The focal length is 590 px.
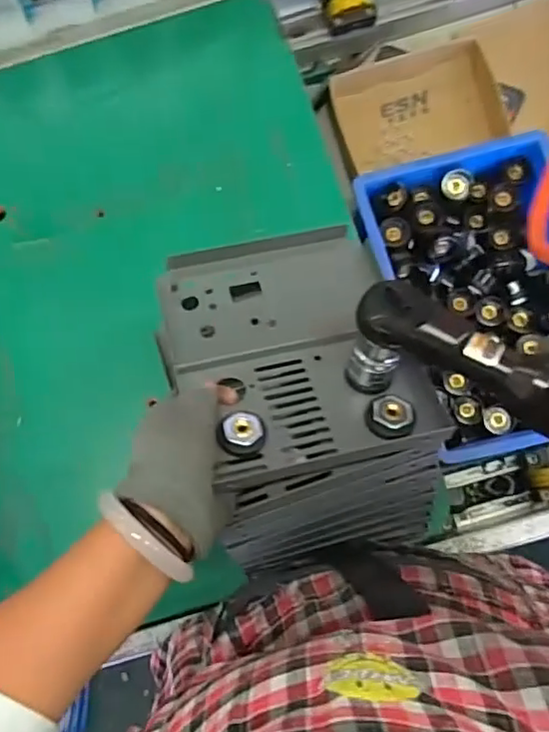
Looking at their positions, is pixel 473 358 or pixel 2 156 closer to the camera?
pixel 473 358

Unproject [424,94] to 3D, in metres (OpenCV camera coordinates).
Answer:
(0.170, -0.312, 0.714)

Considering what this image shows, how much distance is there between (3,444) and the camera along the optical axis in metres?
0.54

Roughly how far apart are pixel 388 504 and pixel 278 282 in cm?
18.1

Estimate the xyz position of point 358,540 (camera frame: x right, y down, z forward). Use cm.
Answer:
(6.3, 13.5, 45.4)

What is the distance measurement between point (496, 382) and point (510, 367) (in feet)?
0.04

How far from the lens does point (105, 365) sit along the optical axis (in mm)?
565

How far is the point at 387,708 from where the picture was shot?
0.20 m

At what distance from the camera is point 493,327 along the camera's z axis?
646mm

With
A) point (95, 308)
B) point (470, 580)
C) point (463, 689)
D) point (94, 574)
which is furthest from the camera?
point (95, 308)

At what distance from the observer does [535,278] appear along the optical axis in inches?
25.99

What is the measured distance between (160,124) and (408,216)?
0.28m

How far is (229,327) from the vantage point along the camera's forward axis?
41.0 centimetres

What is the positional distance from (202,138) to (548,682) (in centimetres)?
56.6

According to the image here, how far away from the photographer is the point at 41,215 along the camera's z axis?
60.0 centimetres

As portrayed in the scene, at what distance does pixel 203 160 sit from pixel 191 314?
0.910 ft

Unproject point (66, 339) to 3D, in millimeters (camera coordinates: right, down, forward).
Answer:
(-209, -26, 569)

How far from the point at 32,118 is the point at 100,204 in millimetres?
136

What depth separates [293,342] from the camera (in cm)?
41.0

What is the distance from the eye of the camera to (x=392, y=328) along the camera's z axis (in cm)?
33.6

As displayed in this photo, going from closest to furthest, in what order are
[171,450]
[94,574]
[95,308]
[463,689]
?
[463,689] < [94,574] < [171,450] < [95,308]

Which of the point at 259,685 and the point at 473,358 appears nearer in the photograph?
the point at 259,685

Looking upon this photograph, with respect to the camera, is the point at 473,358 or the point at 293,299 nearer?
the point at 473,358
